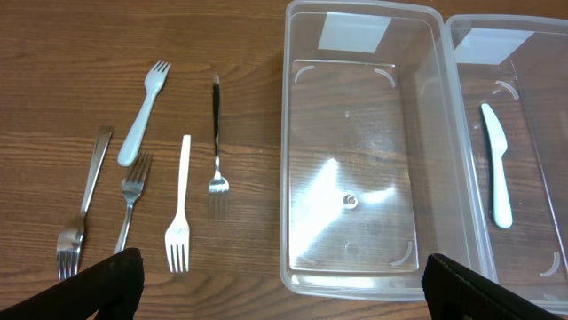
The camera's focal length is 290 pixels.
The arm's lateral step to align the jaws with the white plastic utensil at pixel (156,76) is eighteen centimetres to the left.
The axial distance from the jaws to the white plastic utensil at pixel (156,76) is thirty-three centimetres.
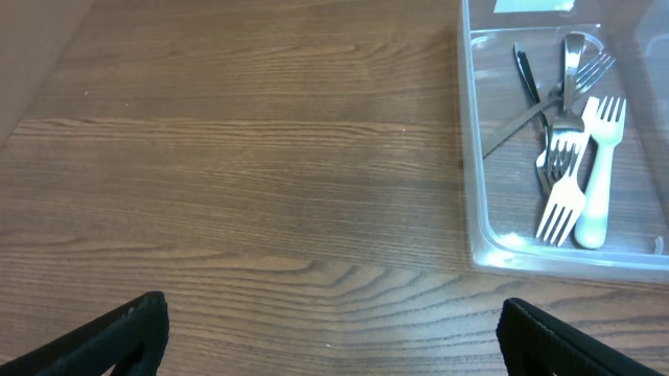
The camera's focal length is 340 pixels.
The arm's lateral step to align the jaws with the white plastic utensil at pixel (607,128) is twenty-seven centimetres to the right.
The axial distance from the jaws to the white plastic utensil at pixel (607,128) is twenty-five centimetres.
